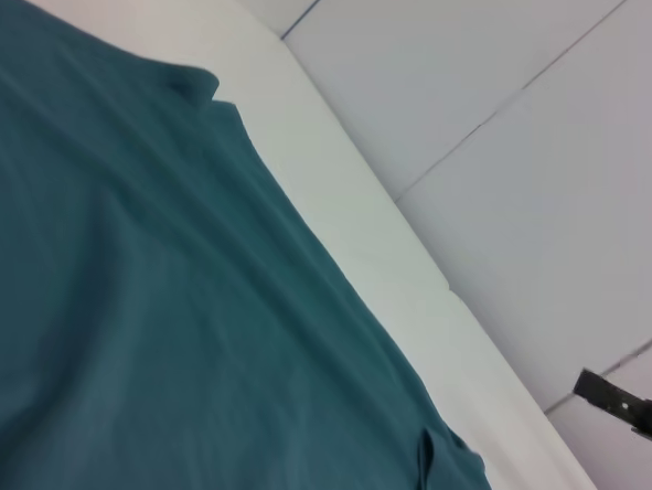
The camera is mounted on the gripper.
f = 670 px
Q1. How far is pixel (612, 206) from me, looking through this camera? [inches]
A1. 34.2

Q2. How far is pixel (442, 59) from me, looking through this camera? [inches]
A2. 40.2

Q3. How far is pixel (332, 283) from me, looking through this camera? [inches]
A3. 21.4

Q4. How far is pixel (4, 473) from me, looking through this camera? [inches]
A4. 8.2

Q5. How far is pixel (267, 116) from me, looking through this camera? [inches]
A5. 30.7

Q6. How far is pixel (222, 464) from me, looking through this camera? [inches]
A6. 12.0

